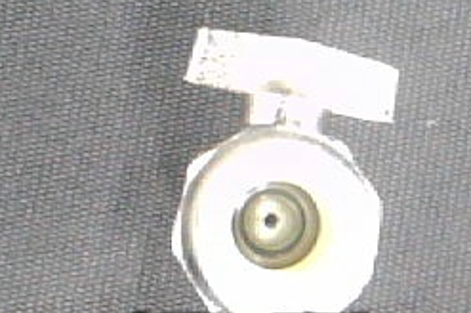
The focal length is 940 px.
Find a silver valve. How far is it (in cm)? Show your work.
Location: (279, 216)
Edge pixels: (187, 172), (376, 195)
Size in pixels = sqrt((376 - 187)^2 + (195 - 172)^2) = 190 px
Real size: about 3.9 cm
Depth = focal length * real size / size in pixels = 940 * 3.9 / 190 = 19.3 cm
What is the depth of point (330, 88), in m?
0.220
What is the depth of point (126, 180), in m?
0.271
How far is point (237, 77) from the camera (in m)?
0.221
